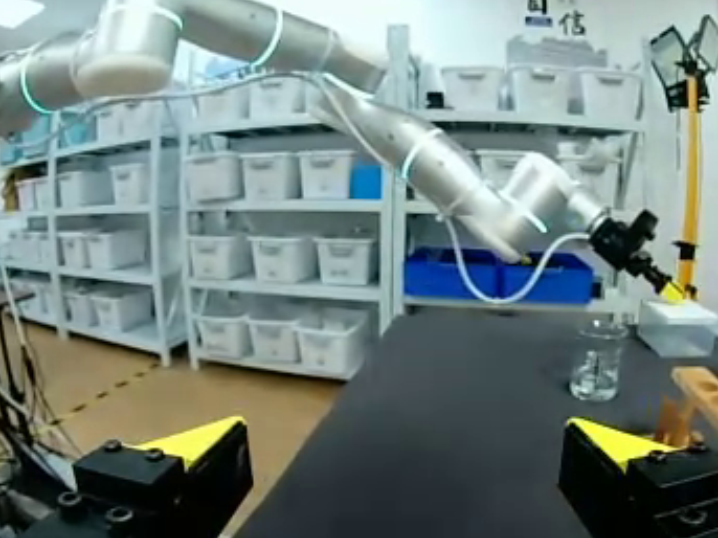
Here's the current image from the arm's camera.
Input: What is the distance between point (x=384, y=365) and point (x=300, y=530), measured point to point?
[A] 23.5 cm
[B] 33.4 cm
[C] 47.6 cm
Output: B
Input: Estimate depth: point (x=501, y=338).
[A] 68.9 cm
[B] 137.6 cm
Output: A
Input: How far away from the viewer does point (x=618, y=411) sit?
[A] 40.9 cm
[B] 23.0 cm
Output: A
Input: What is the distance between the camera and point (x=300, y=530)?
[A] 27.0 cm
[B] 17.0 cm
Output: A
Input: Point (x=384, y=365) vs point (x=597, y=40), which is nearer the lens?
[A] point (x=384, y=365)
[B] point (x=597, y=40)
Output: A
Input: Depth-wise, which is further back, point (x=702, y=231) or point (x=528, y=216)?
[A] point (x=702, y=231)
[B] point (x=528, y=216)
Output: A
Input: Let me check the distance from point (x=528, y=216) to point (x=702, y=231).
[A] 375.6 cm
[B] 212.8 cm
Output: B
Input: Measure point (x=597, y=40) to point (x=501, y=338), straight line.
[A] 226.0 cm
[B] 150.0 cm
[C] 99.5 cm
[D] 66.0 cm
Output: A
